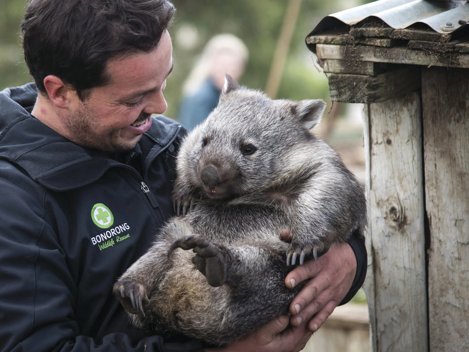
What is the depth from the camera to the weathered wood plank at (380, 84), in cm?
231.6
